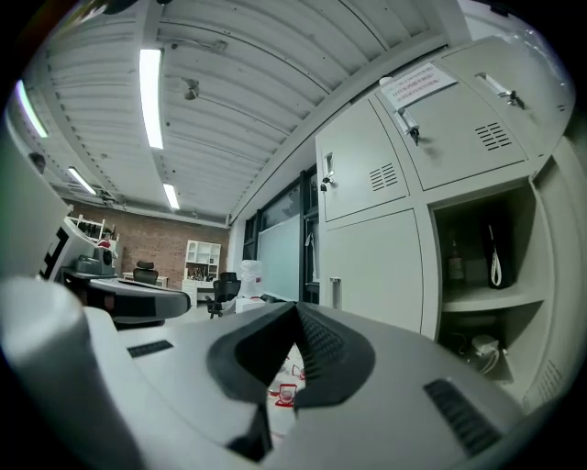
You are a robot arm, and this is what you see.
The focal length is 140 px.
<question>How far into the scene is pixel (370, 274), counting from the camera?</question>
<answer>30.7 cm, roughly.</answer>
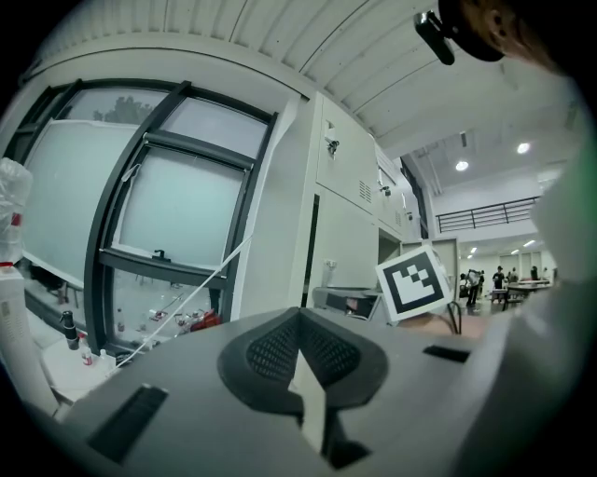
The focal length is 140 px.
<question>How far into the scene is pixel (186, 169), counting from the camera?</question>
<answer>77.1 cm, roughly.</answer>
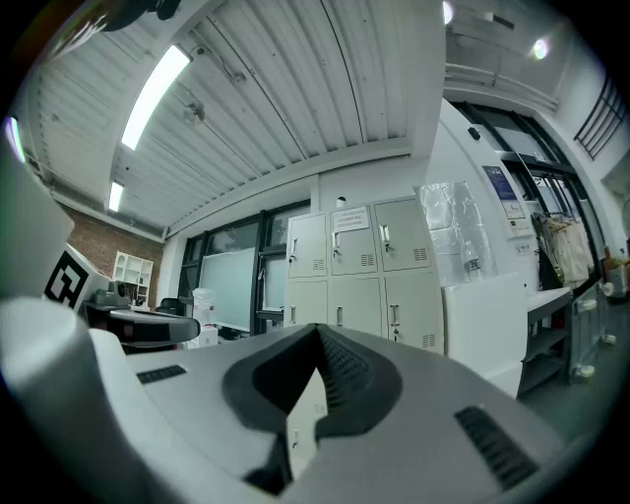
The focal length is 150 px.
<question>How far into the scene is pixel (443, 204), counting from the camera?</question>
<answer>74.9 cm, roughly.</answer>
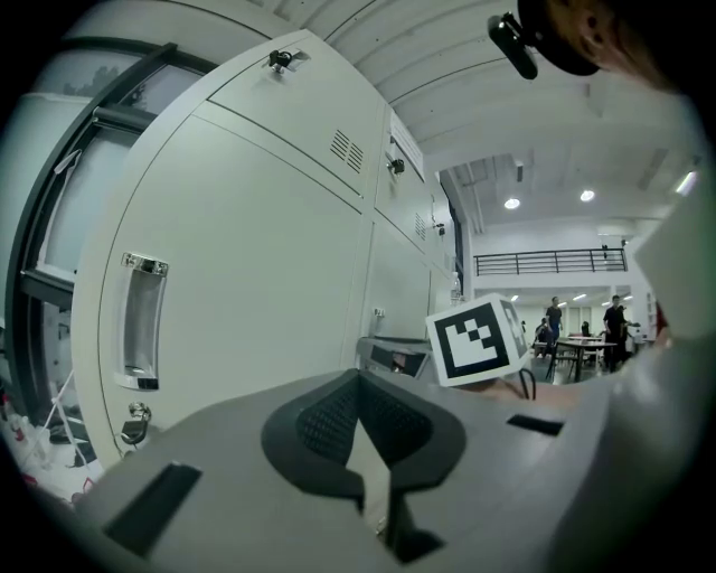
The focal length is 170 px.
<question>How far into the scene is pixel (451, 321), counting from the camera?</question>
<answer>13.6 cm, roughly.</answer>
